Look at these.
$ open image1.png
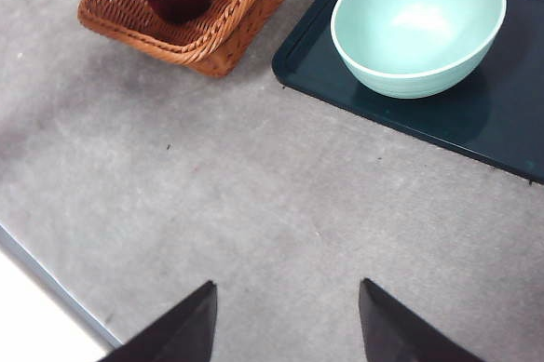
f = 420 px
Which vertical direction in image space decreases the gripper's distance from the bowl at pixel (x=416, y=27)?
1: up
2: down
1: up
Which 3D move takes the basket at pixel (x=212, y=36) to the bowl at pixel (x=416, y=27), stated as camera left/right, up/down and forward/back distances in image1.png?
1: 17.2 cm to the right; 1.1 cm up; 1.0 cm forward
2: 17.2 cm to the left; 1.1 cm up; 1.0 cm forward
1: 17.2 cm to the right; 1.1 cm up; 1.0 cm forward
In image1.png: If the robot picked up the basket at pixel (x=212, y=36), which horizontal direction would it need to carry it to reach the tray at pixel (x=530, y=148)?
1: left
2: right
2: right
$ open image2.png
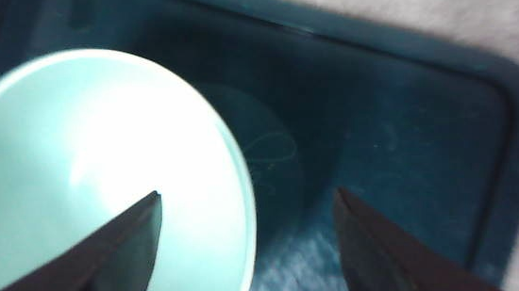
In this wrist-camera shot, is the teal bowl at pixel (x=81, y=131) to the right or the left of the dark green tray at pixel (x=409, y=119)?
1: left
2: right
1: left
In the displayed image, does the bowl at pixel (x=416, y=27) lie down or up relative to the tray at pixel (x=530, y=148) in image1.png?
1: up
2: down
1: up
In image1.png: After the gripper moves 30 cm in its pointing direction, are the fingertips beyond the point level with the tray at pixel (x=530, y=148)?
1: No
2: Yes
2: Yes
